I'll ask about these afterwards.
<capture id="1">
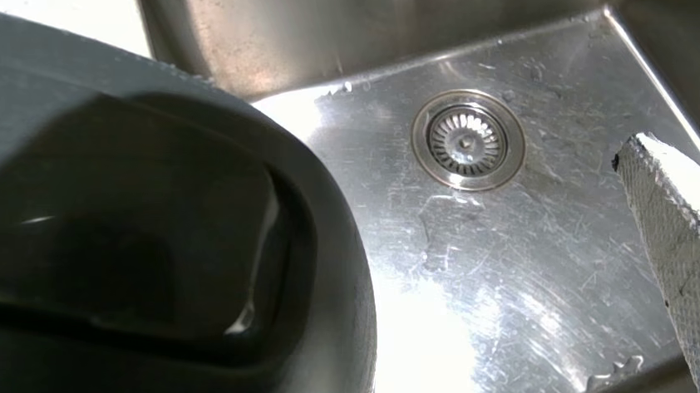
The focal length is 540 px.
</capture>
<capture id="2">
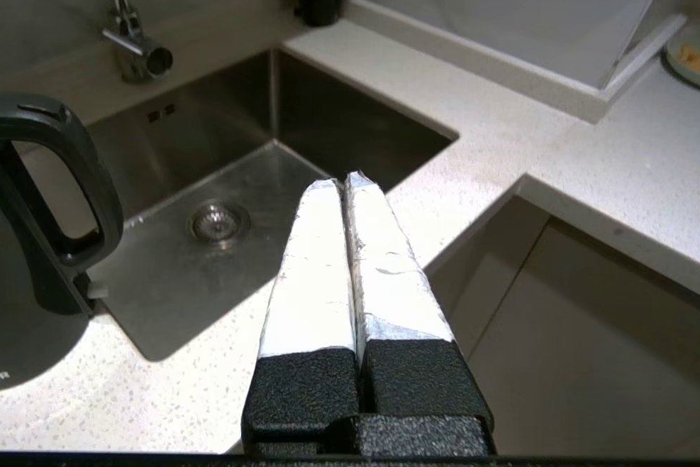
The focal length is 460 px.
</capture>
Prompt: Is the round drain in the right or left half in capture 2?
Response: left

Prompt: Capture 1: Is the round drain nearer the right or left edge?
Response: right

